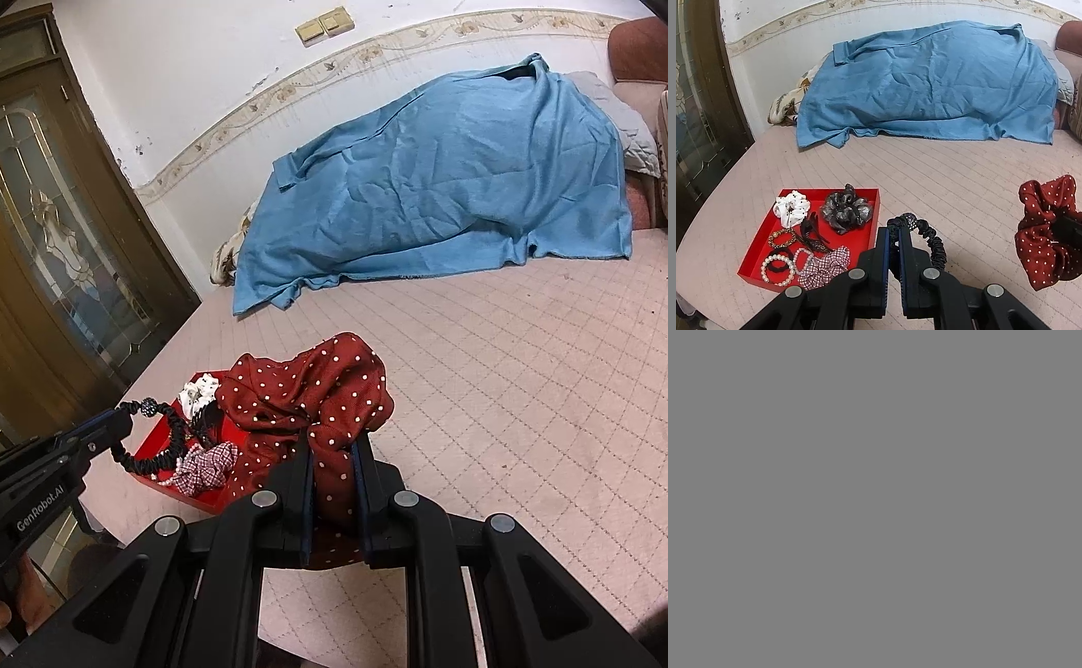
[request] What's farther from the viewpoint: the blue cloth @ column 929, row 87 or the red tray @ column 762, row 250? Use a full sentence.
[reply] Of the pair the blue cloth @ column 929, row 87 and the red tray @ column 762, row 250, the one farther out is the blue cloth.
[request] Let me know whether the bed @ column 962, row 176 is farther from the camera than 30 centimetres.
[reply] yes
[request] Report the point-to-point distance between the bed @ column 962, row 176 and the point at column 853, row 35. Answer in cm. Use a full sentence.
[reply] The real-world distance between the bed @ column 962, row 176 and the point at column 853, row 35 is approximately 82.5 centimetres.
